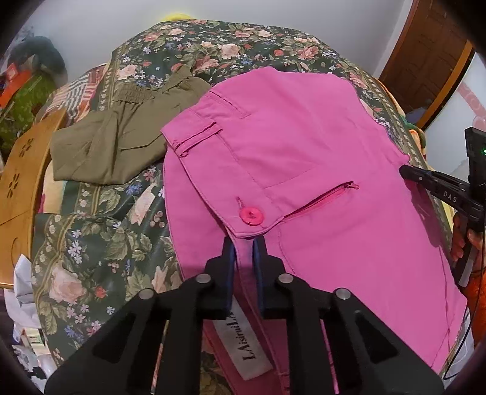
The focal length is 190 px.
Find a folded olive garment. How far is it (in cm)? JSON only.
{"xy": [115, 142], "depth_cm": 24.7}
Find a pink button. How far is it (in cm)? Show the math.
Pixel: (251, 215)
Opposite edges: (239, 215), (264, 217)
Apparent span = √((264 − 239)² + (217 − 215)²) = 25 px
Physical span ≈ 1.7 cm
Distance from the camera = focal length × physical span ÷ apparent span = 190 × 1.7 ÷ 25 = 12.9 cm
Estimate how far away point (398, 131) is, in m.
0.269
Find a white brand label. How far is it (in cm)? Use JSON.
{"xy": [243, 346], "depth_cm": 8.6}
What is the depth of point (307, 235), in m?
0.135
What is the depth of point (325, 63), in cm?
31.0
